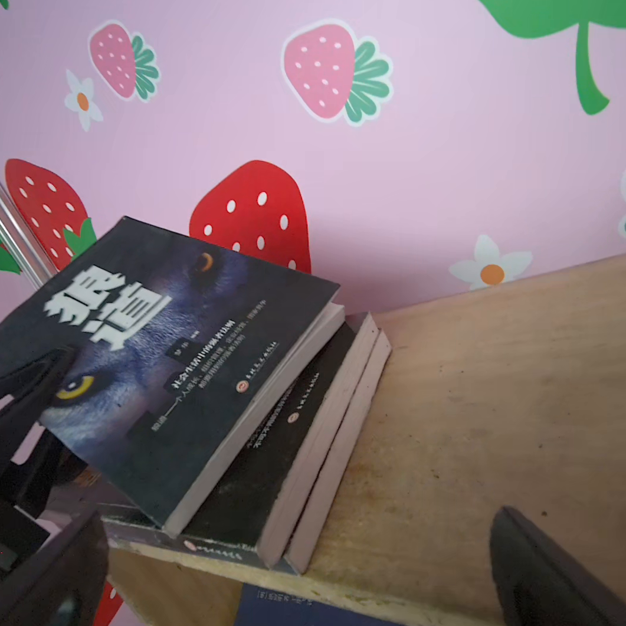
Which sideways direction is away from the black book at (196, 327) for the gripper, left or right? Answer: right
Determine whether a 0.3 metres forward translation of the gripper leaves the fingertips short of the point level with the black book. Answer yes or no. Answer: no
